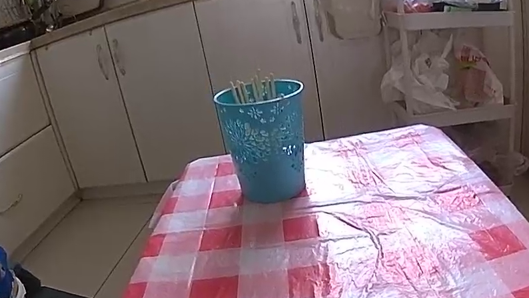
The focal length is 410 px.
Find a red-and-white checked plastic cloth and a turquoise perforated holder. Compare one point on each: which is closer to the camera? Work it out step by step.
Red-and-white checked plastic cloth: pixel (338, 273), depth ≈ 44.0 cm
Turquoise perforated holder: pixel (263, 141), depth ≈ 56.1 cm
Depths: 44.0 < 56.1
Answer: red-and-white checked plastic cloth
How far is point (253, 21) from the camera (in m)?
1.326
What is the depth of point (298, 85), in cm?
60.1
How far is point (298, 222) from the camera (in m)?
0.551
